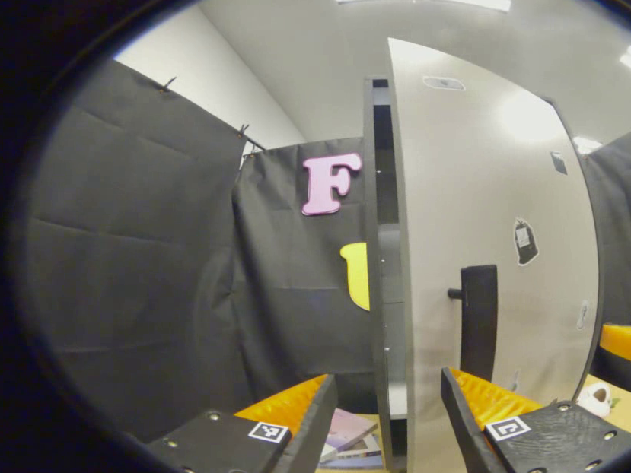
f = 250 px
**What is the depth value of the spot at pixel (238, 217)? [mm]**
1104mm.

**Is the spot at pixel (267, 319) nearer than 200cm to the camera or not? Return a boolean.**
True

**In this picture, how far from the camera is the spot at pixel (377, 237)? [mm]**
303mm.

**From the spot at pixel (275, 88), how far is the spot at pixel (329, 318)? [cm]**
232.5cm.

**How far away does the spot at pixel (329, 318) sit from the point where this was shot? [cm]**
90.8cm.

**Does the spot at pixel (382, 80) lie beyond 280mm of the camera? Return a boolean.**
True

